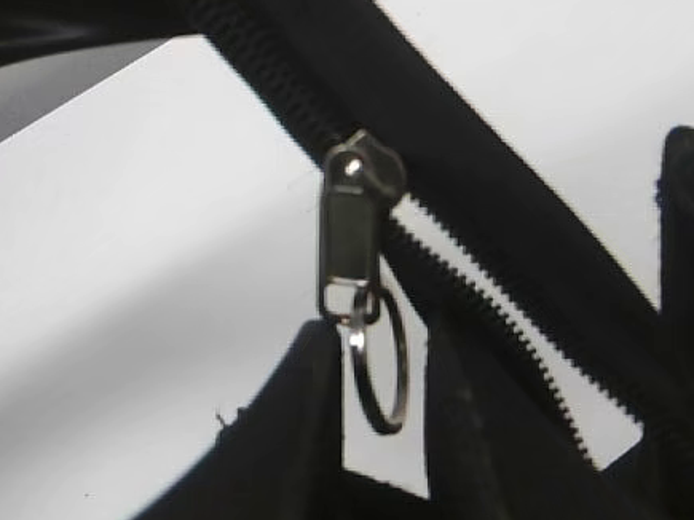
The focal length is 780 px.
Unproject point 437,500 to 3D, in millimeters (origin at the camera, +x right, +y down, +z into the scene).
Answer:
(13, 33, 110)

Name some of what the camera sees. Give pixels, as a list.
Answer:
- zipper (512, 332)

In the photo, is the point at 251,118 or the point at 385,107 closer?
the point at 385,107

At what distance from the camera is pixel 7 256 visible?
49.9 centimetres

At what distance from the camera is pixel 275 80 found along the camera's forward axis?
0.338 ft

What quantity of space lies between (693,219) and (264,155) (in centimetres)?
34.8

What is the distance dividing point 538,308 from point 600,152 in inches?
10.18

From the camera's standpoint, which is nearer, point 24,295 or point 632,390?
point 632,390

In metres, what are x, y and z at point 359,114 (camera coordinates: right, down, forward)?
(0.002, -0.020, 0.105)

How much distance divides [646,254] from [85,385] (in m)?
0.28

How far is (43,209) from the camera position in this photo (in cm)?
50.8

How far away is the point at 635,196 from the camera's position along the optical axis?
0.33 metres

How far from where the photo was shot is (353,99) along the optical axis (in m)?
0.10

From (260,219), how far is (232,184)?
37mm

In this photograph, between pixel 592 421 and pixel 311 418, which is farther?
pixel 592 421

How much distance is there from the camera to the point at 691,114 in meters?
0.34

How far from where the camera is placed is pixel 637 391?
4.57 inches

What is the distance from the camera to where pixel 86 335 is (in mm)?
432
